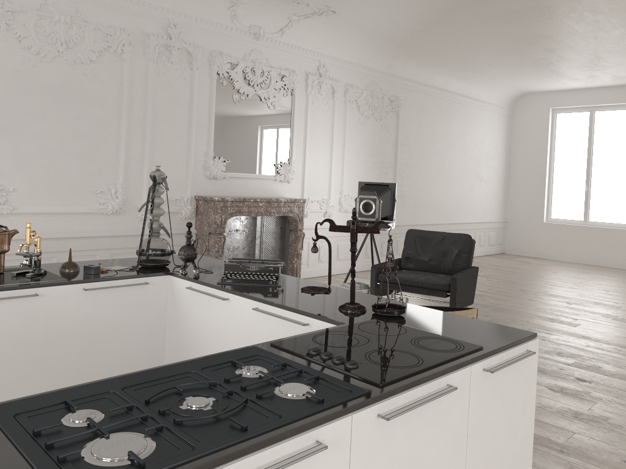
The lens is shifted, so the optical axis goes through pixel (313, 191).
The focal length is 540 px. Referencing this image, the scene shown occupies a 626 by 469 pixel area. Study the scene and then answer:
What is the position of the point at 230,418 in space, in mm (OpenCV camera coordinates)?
(-200, 551, 1308)

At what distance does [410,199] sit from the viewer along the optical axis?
33.3 feet

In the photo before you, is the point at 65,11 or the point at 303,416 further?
the point at 65,11

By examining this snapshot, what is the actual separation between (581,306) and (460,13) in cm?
423

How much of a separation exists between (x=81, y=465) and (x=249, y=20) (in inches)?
267

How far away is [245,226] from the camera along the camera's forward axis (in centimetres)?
757

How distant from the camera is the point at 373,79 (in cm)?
920

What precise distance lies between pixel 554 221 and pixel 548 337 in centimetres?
751

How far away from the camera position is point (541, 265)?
11.2 m

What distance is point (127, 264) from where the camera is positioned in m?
3.54

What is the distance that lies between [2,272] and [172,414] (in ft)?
7.24

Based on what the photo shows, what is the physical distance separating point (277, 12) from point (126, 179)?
3050 millimetres

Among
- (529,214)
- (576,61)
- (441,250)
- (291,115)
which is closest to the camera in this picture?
(441,250)

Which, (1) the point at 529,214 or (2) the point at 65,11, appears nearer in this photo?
(2) the point at 65,11

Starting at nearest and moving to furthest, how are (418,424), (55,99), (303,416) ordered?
(303,416) → (418,424) → (55,99)

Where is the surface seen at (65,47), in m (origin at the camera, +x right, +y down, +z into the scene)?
(-2.58, -1.49, 5.62)

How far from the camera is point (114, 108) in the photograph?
6051 millimetres

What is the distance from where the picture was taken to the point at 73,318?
293 cm

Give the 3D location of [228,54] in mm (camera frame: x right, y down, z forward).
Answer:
(-1105, -1807, 7105)

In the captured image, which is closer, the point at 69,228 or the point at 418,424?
the point at 418,424

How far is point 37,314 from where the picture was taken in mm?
2797

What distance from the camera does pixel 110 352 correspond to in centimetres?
309

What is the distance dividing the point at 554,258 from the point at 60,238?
10459 mm
